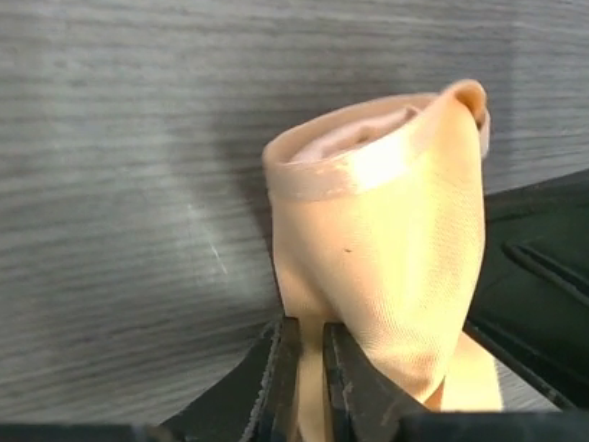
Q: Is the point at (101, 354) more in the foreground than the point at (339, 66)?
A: Yes
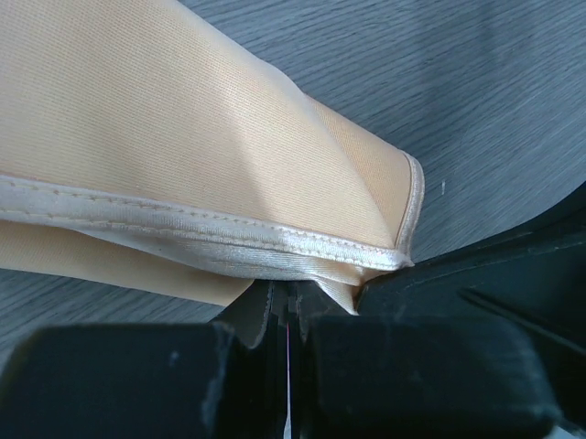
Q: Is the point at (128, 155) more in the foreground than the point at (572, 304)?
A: Yes
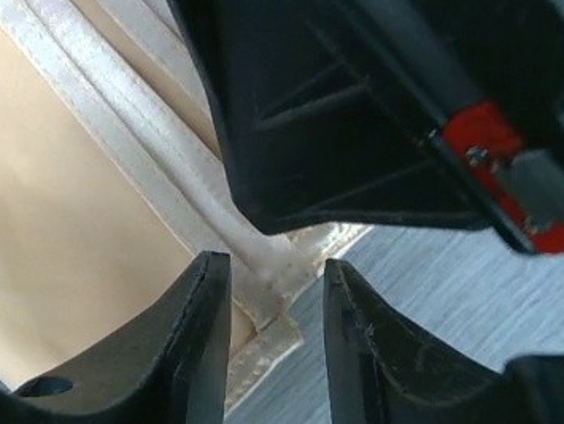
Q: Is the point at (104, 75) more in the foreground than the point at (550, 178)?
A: No
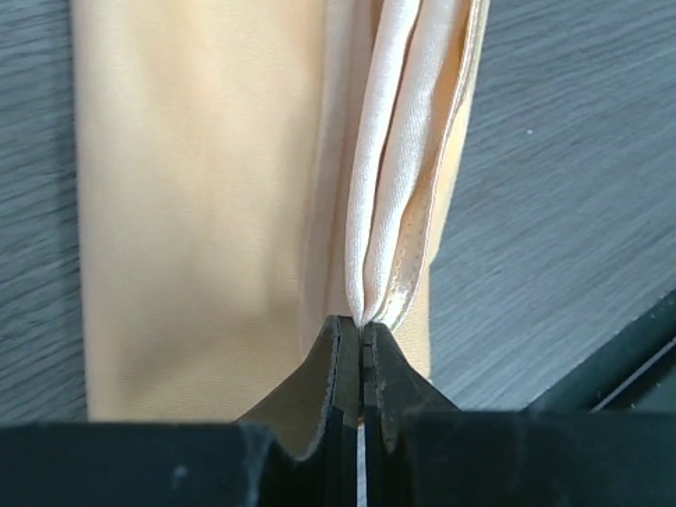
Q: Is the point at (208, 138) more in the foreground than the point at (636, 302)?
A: Yes
